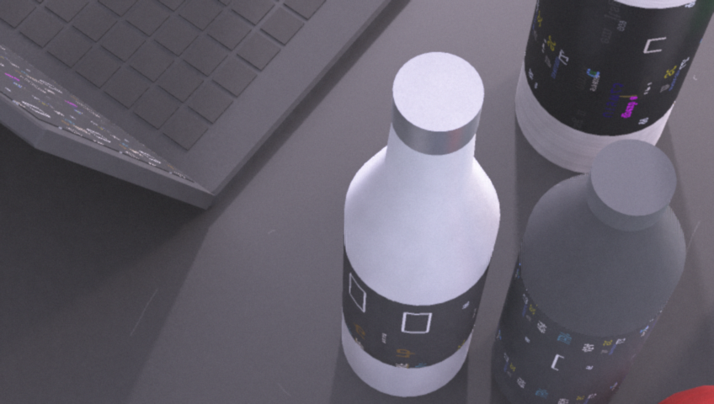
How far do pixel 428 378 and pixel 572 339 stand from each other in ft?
0.324

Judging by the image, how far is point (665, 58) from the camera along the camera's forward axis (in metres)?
0.639

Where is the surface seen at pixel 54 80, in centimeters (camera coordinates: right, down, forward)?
(-15.1, -6.1, 73.8)

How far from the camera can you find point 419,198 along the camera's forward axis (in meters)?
0.525

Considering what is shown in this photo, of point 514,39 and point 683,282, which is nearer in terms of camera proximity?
point 683,282

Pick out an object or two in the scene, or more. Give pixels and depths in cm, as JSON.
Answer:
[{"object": "bottle", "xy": [419, 234], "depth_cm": 54.0}]

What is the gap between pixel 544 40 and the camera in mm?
666

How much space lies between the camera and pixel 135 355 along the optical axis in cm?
68.9

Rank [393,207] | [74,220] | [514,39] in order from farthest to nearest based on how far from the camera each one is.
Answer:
1. [514,39]
2. [74,220]
3. [393,207]

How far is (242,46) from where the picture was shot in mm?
748

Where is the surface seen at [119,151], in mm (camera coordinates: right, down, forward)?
(-98, -21, 613)

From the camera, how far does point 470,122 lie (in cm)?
48.4

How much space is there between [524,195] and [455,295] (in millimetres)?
161

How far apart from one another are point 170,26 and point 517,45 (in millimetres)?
178

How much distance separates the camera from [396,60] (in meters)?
0.760

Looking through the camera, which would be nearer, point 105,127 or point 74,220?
point 105,127

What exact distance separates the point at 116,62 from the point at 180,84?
0.035 m

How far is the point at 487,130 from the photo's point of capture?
2.440 feet
